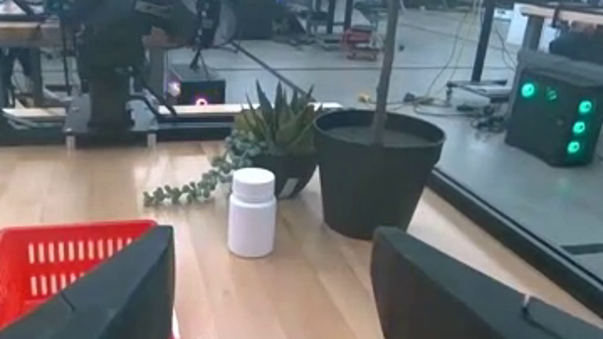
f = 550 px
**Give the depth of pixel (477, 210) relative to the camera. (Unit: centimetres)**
58.8 centimetres.

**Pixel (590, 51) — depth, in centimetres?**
350.2 centimetres.

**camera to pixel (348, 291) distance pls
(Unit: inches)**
17.3 inches.

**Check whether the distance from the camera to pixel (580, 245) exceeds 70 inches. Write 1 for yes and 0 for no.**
1

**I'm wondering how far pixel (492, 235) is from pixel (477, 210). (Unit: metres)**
0.035 metres.

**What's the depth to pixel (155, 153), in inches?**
27.0 inches.

